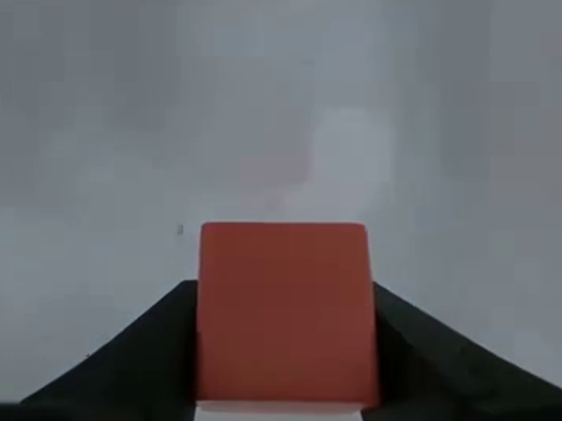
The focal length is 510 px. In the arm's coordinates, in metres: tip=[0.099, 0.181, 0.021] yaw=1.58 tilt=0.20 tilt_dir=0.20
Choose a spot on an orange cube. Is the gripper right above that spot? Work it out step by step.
Orange cube: pixel (285, 291)
Where the gripper would land: (271, 302)
Offset right in the image ≈ -0.001 m
Offset up in the image ≈ 0.020 m
Image right, in the arm's axes = (cos(yaw), sin(yaw)) = (cos(1.58), sin(1.58)) = (-0.009, 1.000)
Image up, in the arm's axes = (-sin(yaw), cos(yaw)) = (-1.000, -0.009)
Move = offset right × image right + offset up × image up = -0.001 × (-0.009, 1.000) + 0.020 × (-1.000, -0.009) = (-0.020, -0.001) m
Target = tip + move = (0.099, 0.181) + (-0.020, -0.001) = (0.079, 0.180) m
Distance to move = √((-0.020)² + (-0.001)²) = 0.02002 m
Lined up (within 0.02 m)? 0.02002 ≥ 0.02, so no
